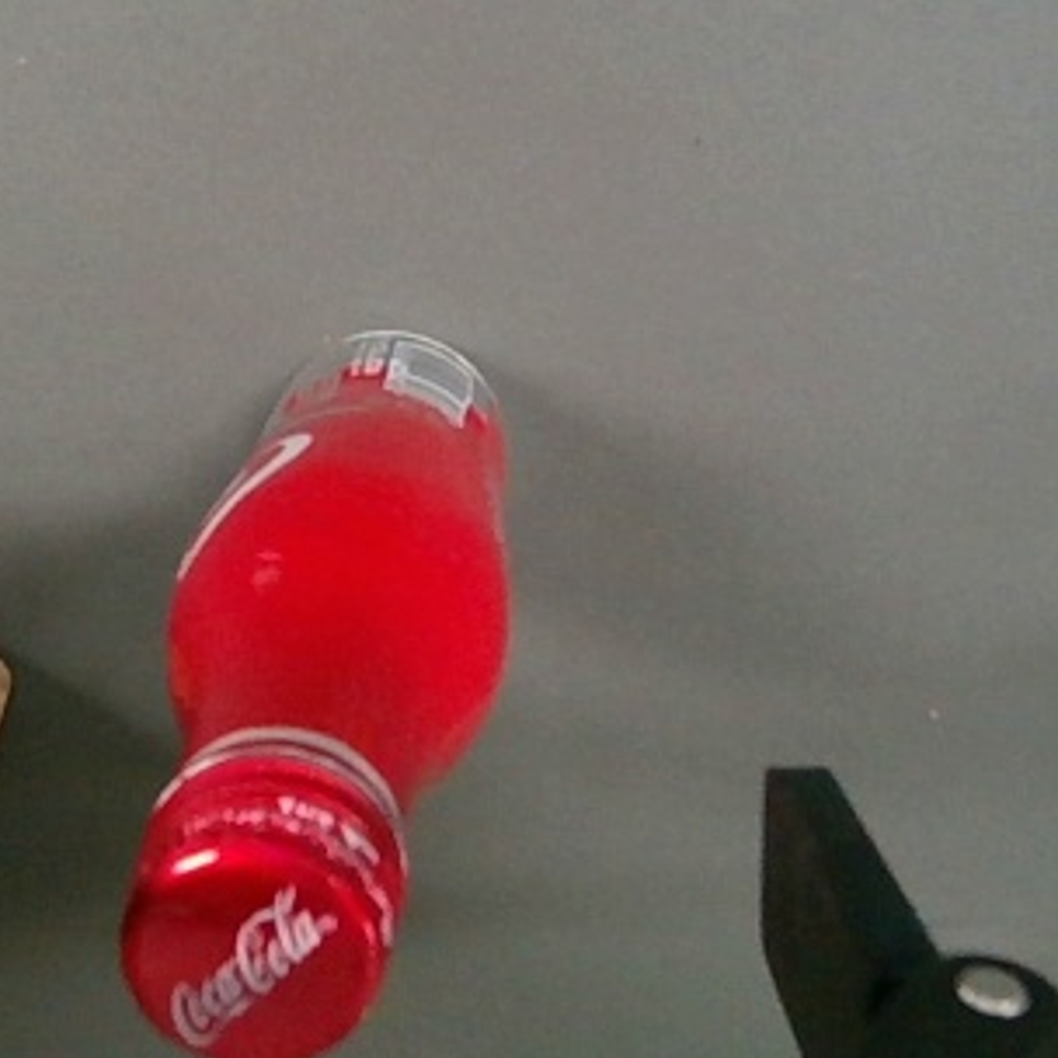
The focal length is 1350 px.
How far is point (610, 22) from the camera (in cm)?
29.1
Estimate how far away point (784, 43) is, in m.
0.29
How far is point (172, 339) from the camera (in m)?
0.31
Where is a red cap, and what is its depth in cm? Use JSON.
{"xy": [269, 875], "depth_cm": 12.9}
